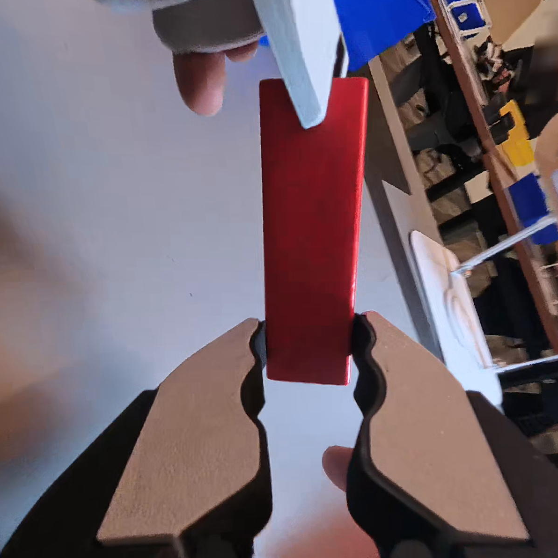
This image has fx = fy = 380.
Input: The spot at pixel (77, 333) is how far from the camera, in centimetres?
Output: approximately 14.9 centimetres
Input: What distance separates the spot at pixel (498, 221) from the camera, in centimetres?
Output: approximately 151.0 centimetres
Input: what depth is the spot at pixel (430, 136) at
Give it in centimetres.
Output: approximately 211.0 centimetres
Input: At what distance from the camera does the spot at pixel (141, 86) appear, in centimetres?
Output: approximately 23.1 centimetres
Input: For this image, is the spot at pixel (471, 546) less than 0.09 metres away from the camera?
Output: yes
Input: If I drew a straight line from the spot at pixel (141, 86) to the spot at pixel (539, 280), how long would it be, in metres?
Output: approximately 1.559 metres
